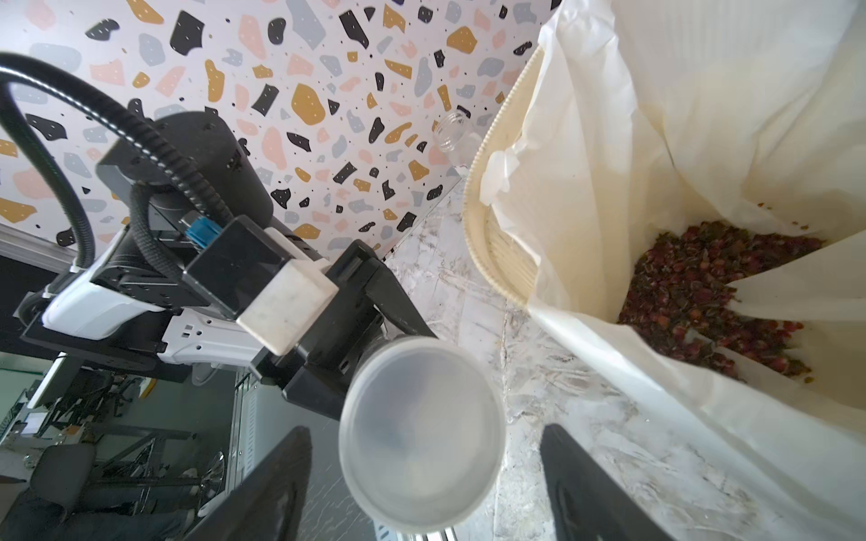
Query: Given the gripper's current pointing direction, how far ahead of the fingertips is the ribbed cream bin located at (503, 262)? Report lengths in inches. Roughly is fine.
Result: 3
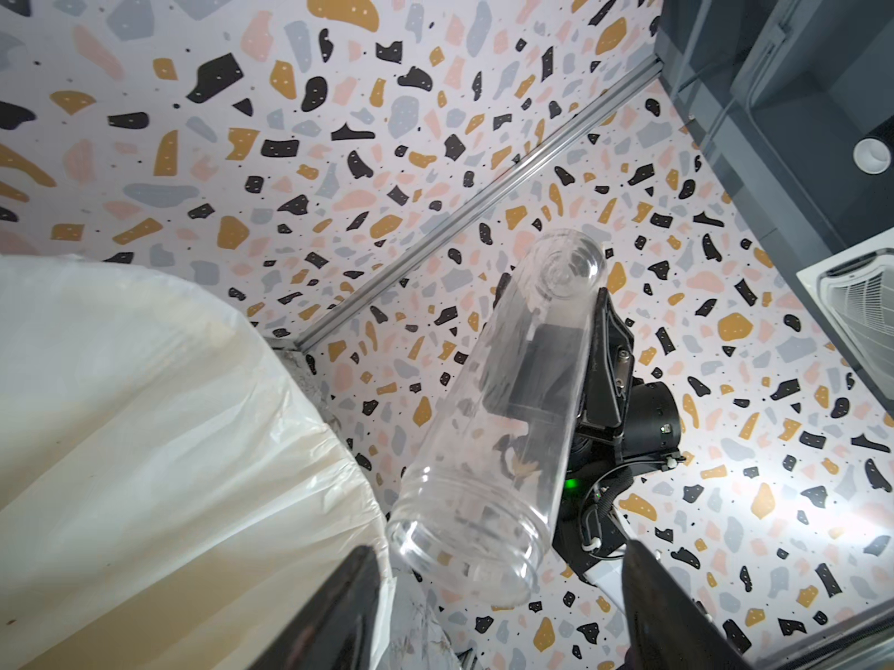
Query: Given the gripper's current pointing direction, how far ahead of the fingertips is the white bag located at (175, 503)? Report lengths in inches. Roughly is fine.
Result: 5
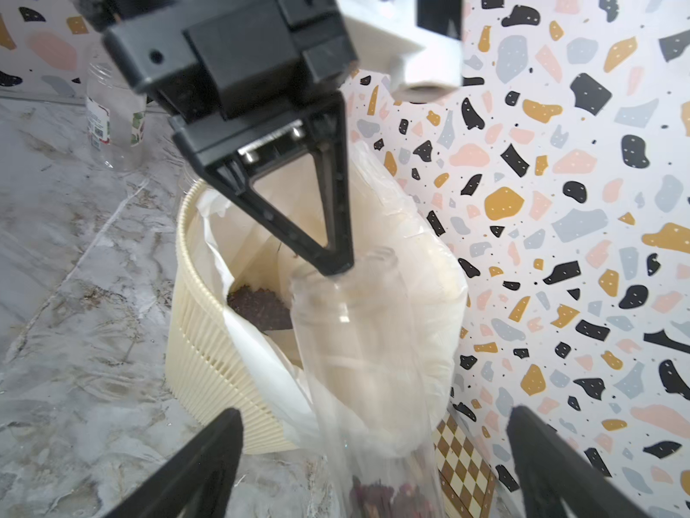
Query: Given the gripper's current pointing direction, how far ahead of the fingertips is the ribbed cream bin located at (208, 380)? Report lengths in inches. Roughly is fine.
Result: 5
